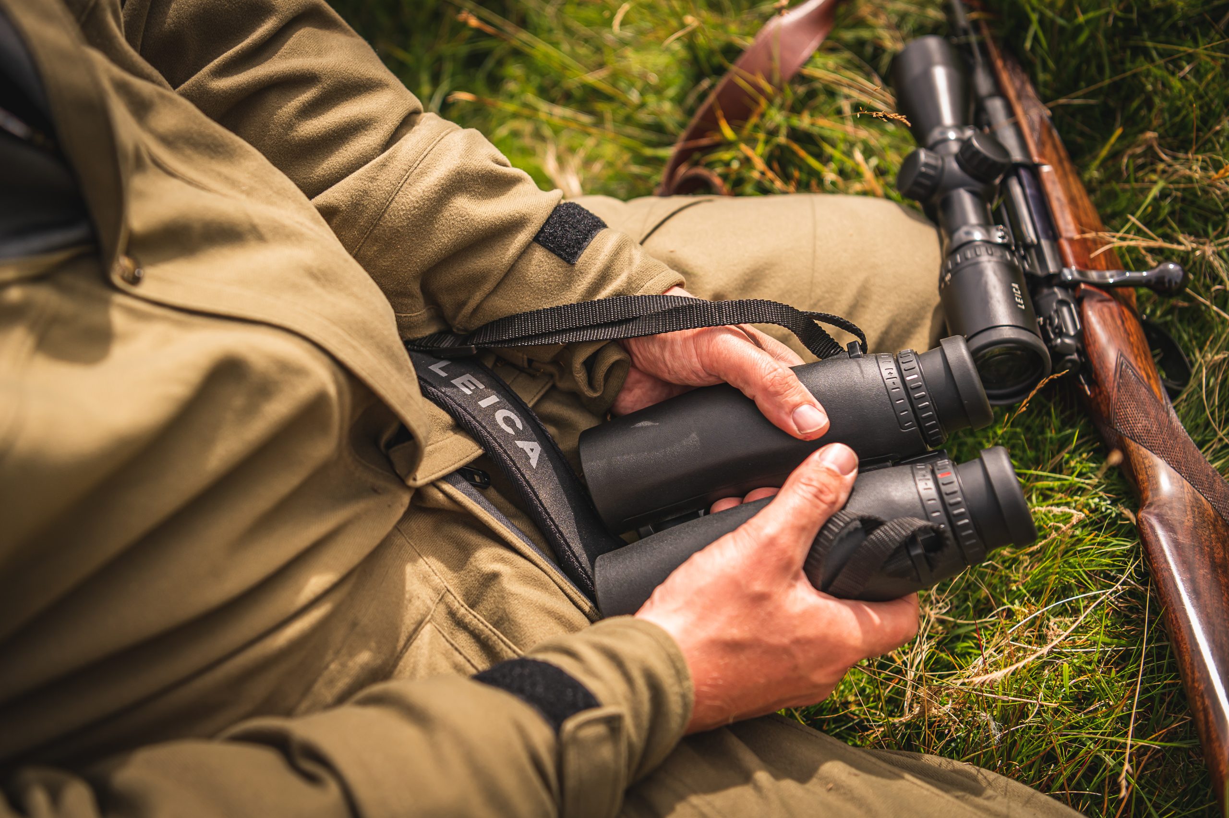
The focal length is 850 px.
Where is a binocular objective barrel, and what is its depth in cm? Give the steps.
Pixel: (849, 550)
Edges: (595, 579), (1026, 506)
Size in the image = √((1026 − 595)² + (579 − 506)²) = 437 px
True size ≈ 16.6 cm
Depth = focal length × true size ÷ size in the image = 850 × 16.6 ÷ 437 = 32.3 cm
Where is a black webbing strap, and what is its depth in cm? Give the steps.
Pixel: (639, 325)
Edges: (407, 343), (857, 325)
Size in the image = √((857 − 407)² + (343 − 325)²) = 450 px
True size ≈ 19.8 cm
Depth = focal length × true size ÷ size in the image = 850 × 19.8 ÷ 450 = 37.4 cm
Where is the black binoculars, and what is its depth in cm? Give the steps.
Pixel: (757, 455)
Edges: (591, 492), (1008, 463)
Size in the image = √((1008 − 591)² + (492 − 463)²) = 418 px
True size ≈ 17.0 cm
Depth = focal length × true size ÷ size in the image = 850 × 17.0 ÷ 418 = 34.6 cm
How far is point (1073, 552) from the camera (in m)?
0.44
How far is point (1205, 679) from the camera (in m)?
0.35
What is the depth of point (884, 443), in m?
0.35
